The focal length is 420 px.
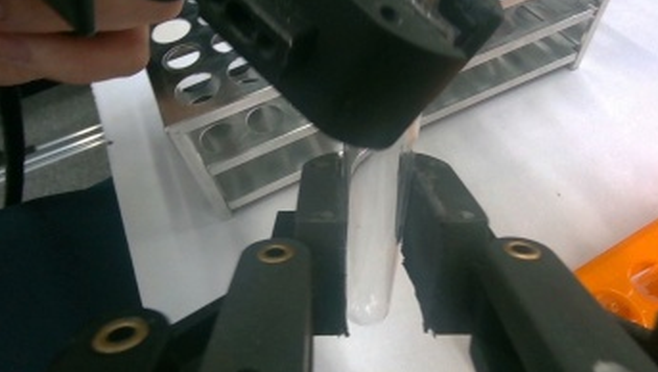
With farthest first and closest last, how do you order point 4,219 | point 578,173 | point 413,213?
point 4,219 > point 578,173 > point 413,213

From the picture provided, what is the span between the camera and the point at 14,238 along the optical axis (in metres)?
0.290

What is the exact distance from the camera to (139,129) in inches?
10.67

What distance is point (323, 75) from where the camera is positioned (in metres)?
0.063

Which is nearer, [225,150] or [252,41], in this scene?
[252,41]

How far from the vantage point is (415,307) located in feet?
0.610

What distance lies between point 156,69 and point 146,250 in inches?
3.63

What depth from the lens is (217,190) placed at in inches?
8.00

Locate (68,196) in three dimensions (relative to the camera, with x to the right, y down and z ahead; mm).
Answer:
(-194, 8, 315)

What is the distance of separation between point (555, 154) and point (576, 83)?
6.3cm

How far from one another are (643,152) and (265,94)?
0.206 meters

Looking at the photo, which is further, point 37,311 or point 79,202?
point 79,202

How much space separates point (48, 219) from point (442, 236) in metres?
0.312

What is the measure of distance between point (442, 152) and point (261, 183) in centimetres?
10.2

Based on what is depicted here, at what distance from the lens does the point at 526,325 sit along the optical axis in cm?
5.6

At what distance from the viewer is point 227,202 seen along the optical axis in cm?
21.5

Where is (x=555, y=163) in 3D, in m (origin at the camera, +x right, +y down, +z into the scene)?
(0.124, -0.012, 0.224)

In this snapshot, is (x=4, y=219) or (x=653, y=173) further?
(x=4, y=219)

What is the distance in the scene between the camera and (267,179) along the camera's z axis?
0.717 feet

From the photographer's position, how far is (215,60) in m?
0.186

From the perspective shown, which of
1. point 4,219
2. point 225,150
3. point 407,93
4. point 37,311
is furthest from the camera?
point 4,219

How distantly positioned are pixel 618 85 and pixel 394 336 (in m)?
0.212

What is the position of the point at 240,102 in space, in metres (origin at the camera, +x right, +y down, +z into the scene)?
(-0.036, -0.034, 0.172)
